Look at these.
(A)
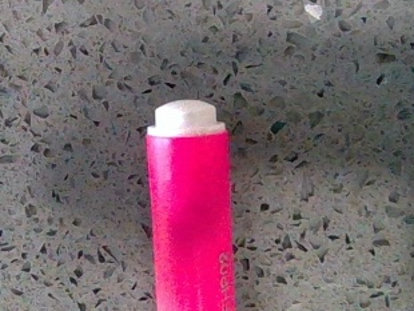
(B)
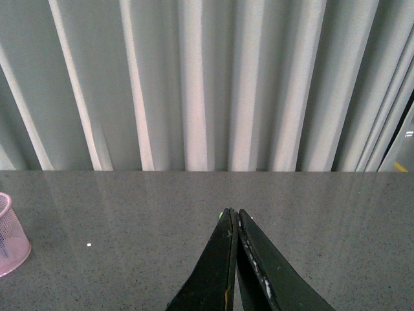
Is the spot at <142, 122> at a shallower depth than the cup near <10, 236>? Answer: No
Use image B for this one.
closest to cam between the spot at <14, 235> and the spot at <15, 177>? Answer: The spot at <14, 235>, I think.
